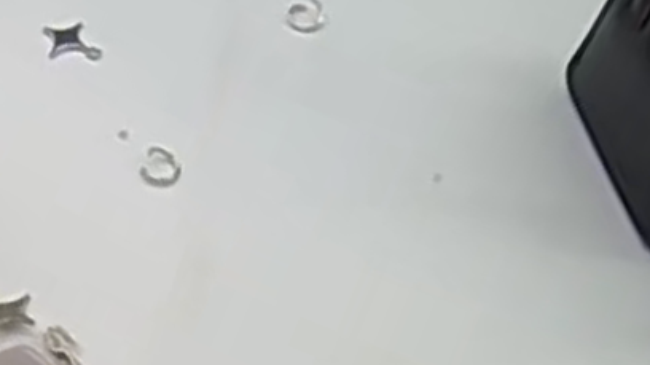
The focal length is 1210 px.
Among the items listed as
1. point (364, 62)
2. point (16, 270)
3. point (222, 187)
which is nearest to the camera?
point (16, 270)

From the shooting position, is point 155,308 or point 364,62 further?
point 364,62

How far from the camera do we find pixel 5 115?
394 millimetres

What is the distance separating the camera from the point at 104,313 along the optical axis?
35.2 cm

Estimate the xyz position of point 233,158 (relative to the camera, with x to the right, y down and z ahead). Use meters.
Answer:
(-0.030, -0.008, 0.401)

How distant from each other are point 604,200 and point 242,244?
4.76 inches

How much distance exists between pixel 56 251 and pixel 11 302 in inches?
0.91

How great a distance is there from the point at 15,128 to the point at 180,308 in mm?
87

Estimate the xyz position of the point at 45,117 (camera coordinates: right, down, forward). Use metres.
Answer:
(-0.093, -0.022, 0.397)

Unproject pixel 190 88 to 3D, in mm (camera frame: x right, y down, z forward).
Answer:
(-47, -33, 418)

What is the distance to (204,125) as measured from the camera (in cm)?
40.9

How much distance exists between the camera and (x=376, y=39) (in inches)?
17.43

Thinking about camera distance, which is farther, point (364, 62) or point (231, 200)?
point (364, 62)

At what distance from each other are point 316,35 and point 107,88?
0.079 meters

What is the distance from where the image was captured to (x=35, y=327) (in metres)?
0.342

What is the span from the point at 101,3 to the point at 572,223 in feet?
0.595

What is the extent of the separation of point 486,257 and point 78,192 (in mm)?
132

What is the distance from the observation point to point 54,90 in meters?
0.406

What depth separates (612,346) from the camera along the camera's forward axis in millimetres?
374

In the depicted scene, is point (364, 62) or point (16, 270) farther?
point (364, 62)

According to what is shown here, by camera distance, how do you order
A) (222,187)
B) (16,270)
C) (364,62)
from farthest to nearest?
1. (364,62)
2. (222,187)
3. (16,270)

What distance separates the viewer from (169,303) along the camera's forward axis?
35.9cm

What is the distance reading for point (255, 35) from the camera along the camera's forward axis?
1.434ft
